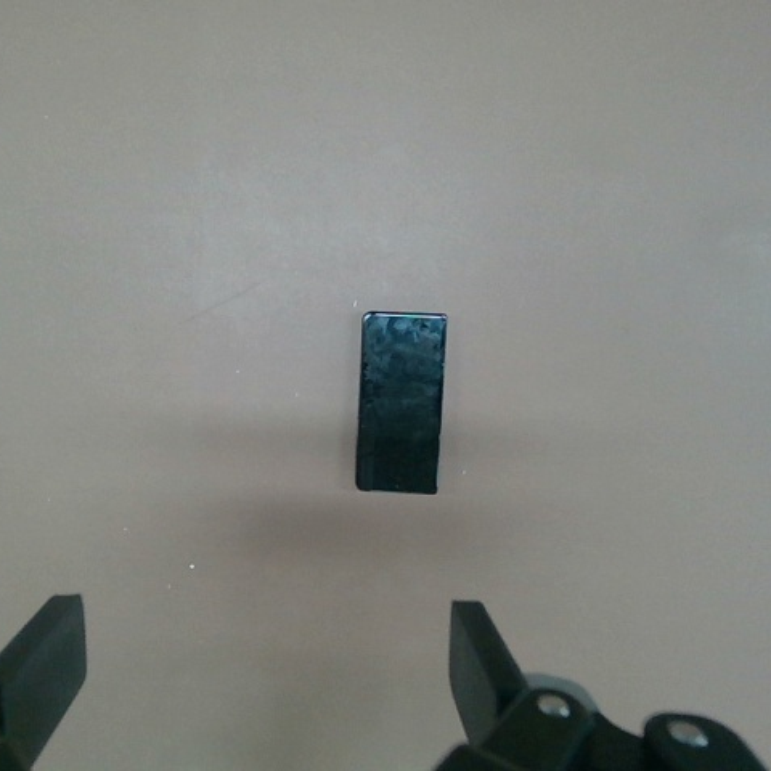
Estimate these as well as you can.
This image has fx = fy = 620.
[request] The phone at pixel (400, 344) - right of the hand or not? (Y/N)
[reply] Y
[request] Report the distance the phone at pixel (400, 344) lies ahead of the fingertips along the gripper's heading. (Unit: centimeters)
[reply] 37.7
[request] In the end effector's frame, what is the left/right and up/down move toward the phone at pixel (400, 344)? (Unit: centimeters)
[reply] right by 8.9 / up by 5.4
